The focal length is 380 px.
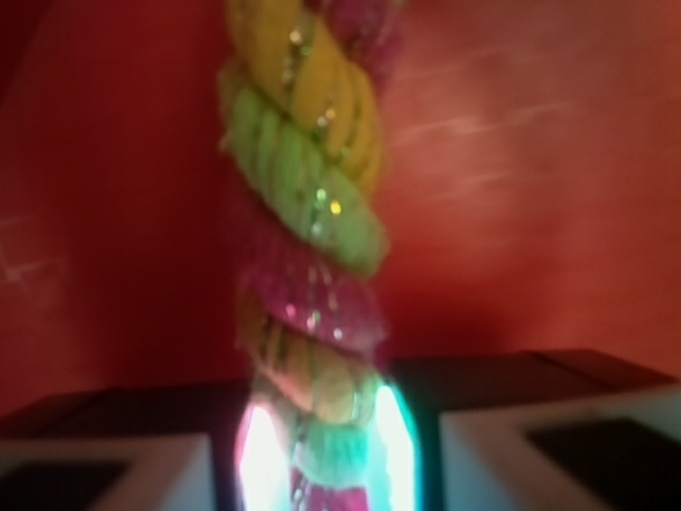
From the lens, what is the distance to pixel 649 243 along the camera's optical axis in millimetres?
67

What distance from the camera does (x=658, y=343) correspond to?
76 mm

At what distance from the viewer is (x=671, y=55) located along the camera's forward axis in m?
0.06

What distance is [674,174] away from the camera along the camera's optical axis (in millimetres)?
63

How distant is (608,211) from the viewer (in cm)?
6.4

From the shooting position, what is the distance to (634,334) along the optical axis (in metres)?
0.07

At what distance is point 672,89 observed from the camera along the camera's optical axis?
0.06 metres

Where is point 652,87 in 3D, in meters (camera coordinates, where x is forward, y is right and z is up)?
(0.058, 0.050, 0.027)

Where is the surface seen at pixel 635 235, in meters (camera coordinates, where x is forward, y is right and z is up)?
(0.066, 0.053, 0.003)

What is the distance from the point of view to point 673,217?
66mm

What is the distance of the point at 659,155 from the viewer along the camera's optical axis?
6.2cm
